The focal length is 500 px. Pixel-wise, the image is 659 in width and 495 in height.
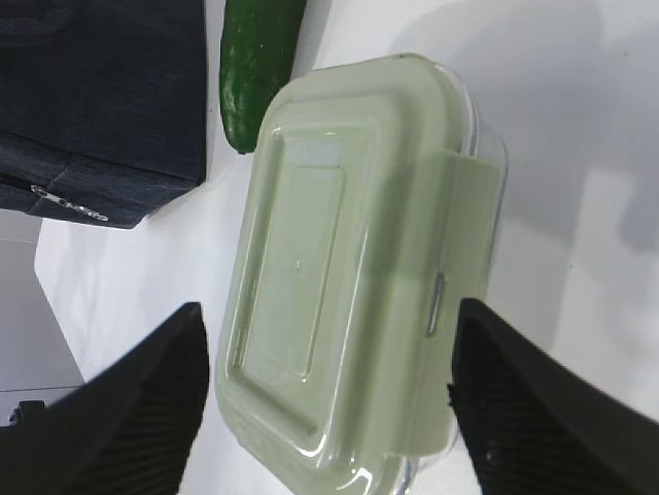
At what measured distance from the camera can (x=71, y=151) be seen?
0.329m

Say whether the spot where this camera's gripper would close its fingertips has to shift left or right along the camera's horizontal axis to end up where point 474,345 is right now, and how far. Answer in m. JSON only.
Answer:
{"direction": "right", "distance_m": 0.030}

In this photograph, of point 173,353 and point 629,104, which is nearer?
point 173,353

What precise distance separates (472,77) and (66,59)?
0.859 ft

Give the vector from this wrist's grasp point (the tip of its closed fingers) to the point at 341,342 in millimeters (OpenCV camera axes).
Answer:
(4, 10, 34)

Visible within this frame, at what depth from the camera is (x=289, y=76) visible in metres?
0.313

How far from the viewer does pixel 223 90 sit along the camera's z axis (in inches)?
11.93

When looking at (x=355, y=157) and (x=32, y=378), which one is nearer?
(x=355, y=157)

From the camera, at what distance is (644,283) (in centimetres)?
15.4

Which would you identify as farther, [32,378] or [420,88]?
[32,378]

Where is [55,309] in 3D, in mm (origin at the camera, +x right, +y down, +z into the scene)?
(-359, 105, 662)

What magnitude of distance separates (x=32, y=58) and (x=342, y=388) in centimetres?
29.2

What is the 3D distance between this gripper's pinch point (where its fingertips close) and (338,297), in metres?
0.040

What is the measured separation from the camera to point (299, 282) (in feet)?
0.586

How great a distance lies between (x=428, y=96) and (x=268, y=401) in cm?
11.6

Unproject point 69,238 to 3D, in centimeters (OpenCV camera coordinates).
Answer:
(-33.9, 1.3, 65.8)

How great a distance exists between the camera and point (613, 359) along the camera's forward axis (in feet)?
0.515

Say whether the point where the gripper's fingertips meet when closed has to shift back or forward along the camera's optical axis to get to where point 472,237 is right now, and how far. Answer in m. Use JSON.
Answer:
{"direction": "forward", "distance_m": 0.029}

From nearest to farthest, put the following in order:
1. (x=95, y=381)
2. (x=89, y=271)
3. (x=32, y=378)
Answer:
1. (x=95, y=381)
2. (x=89, y=271)
3. (x=32, y=378)

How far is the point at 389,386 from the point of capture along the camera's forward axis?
146mm

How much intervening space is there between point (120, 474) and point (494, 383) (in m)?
0.064

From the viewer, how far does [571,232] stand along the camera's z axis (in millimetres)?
172

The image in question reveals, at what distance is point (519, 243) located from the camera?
0.186m

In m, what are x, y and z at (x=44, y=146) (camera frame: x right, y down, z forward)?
(-0.181, -0.052, 0.321)

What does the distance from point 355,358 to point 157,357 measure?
0.242 ft

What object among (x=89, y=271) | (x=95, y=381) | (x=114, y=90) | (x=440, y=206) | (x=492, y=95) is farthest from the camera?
(x=89, y=271)

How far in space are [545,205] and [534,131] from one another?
2.9 cm
